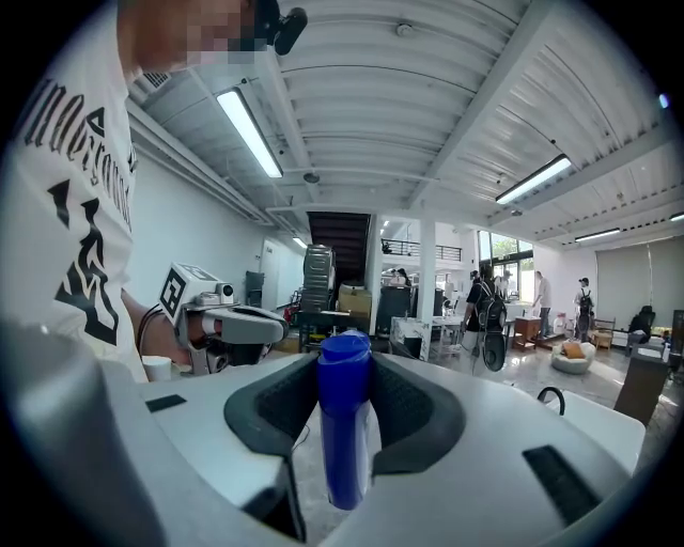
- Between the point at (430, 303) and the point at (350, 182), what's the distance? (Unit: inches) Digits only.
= 97.6
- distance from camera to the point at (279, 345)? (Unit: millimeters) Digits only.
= 2702
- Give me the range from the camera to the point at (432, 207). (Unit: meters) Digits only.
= 2.755
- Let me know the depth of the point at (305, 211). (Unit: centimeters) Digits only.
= 299.9
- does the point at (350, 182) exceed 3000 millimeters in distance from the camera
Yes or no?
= No.
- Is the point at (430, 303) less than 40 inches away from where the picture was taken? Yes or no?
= No.
